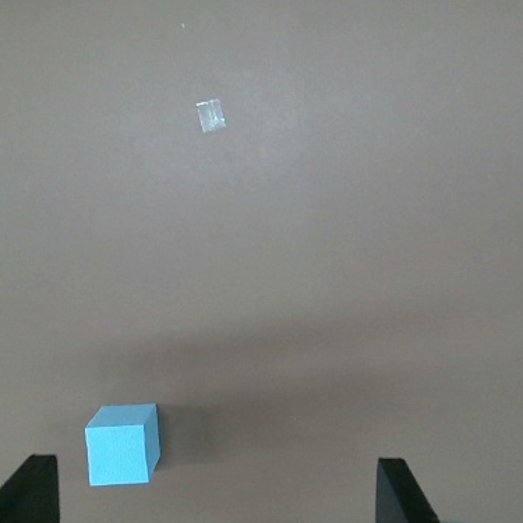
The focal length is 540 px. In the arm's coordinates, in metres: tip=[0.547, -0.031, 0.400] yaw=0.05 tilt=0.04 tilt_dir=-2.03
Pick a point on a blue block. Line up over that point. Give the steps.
Blue block: pixel (124, 431)
Where the gripper would land: (252, 275)
Error right in the image ≈ -0.126 m
Error up in the image ≈ -0.143 m
Image right, in the arm's axes = (cos(yaw), sin(yaw)) = (cos(0.05), sin(0.05)) = (0.999, 0.050)
Image up, in the arm's axes = (-sin(yaw), cos(yaw)) = (-0.050, 0.999)
Move = error right * image right + error up * image up = -0.126 * (0.999, 0.050) + (-0.143) * (-0.050, 0.999) = (-0.119, -0.149) m
New position = tip + move = (0.547, -0.031) + (-0.119, -0.149) = (0.428, -0.180) m
Distance to move = sqrt((-0.119)^2 + (-0.149)^2) = 0.191 m
Lined up before the move (within 0.02 m)? 0.191 >= 0.02, so no
